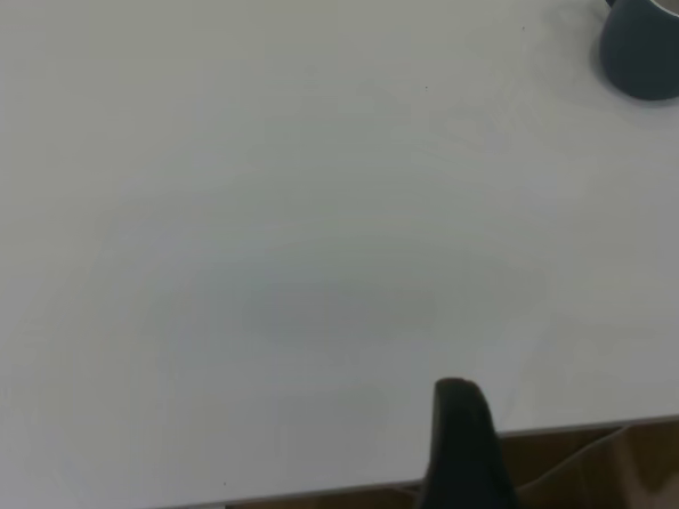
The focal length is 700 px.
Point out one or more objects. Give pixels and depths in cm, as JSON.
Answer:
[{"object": "grey cup", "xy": [653, 42], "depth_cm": 52.3}]

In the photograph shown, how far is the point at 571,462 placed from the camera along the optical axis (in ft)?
4.081

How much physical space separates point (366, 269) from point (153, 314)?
0.505ft

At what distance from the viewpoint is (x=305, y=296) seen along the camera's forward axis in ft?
1.627

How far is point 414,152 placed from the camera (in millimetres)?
552

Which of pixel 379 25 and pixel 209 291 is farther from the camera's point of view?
pixel 379 25

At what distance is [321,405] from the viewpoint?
0.460 m

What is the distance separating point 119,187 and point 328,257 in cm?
17.1

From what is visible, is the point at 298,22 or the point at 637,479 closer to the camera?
the point at 298,22

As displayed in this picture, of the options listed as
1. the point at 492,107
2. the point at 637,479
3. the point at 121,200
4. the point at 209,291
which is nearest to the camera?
the point at 209,291

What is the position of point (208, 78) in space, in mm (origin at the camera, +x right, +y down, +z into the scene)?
(-109, -147, 588)

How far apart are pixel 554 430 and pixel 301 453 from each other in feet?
0.536

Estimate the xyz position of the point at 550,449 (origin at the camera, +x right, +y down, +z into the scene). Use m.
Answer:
(0.380, 0.351, 1.258)

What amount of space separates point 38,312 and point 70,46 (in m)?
0.245

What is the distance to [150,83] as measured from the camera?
23.03 inches

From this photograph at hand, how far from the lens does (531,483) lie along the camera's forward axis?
1.226m

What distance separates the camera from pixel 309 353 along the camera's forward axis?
18.77 inches

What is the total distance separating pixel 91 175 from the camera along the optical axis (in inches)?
21.44
